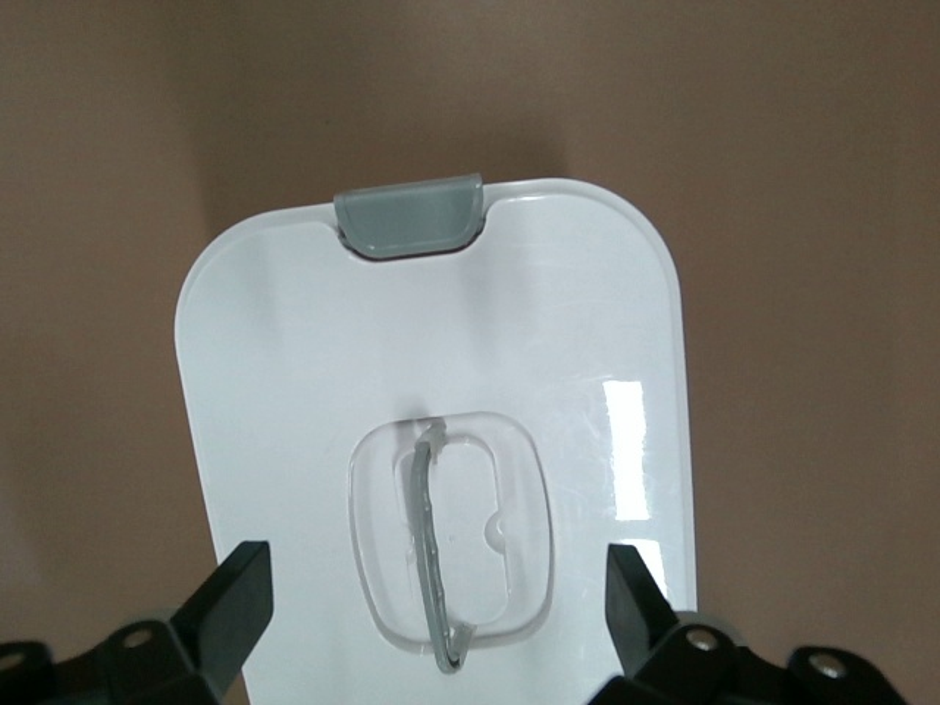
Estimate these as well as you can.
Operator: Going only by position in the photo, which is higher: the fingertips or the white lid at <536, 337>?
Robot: The white lid at <536, 337>.
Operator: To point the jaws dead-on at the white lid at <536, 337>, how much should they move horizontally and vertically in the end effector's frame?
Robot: Right by 3.9 centimeters, then up by 6.3 centimeters.
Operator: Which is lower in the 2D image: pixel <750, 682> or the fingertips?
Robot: Pixel <750, 682>.
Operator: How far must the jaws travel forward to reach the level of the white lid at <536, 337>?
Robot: 10.3 centimeters.
